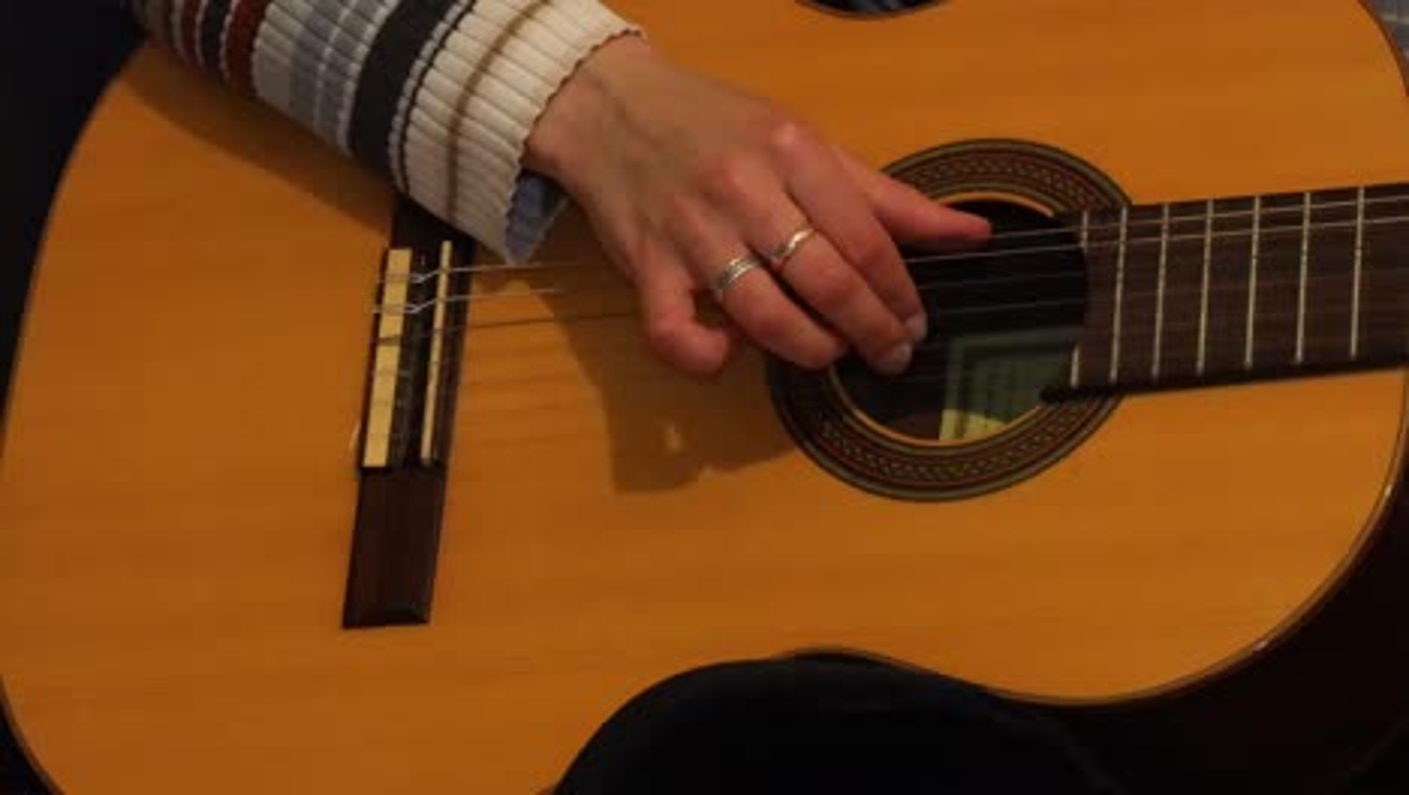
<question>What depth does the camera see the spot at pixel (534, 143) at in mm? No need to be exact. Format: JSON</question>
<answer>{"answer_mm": 963}</answer>
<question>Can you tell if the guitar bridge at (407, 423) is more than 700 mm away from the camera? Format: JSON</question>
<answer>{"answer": true}</answer>
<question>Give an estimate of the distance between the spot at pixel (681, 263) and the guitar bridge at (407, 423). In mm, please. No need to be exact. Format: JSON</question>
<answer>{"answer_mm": 117}</answer>
